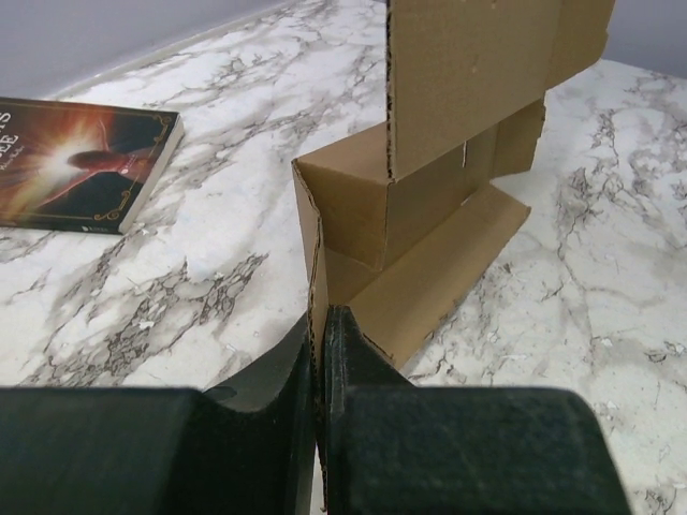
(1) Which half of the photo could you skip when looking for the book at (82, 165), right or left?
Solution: right
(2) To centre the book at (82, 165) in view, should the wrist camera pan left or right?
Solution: left
